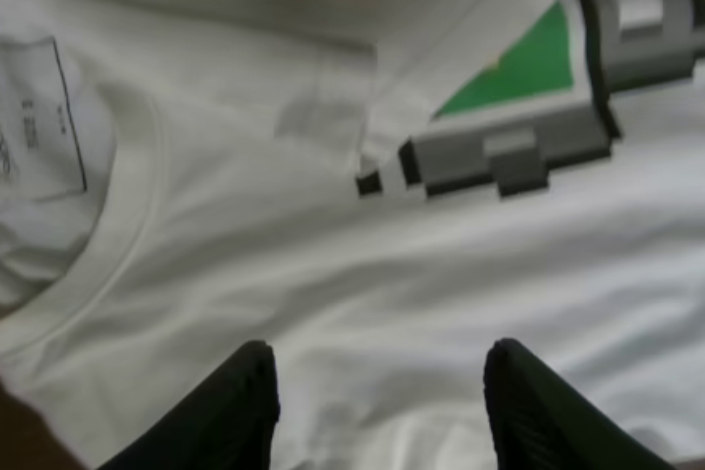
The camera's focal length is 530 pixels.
**To get the collar at (102,239) out of the picture by the shortest sideways route, do I slide it left or right?
(a) right (b) left**
(b) left

**Is the horizontal gap from the collar at (102,239) to the left edge bigger than half the image width?
(a) yes (b) no**
(b) no

